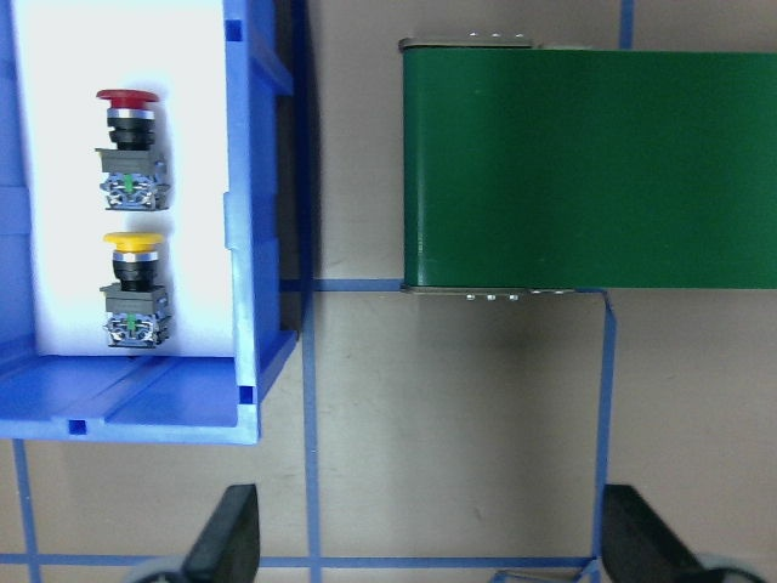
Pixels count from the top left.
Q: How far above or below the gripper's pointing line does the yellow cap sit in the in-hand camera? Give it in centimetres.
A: up by 6.7 centimeters
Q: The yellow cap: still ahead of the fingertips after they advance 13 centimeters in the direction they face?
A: yes
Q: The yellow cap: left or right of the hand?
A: left
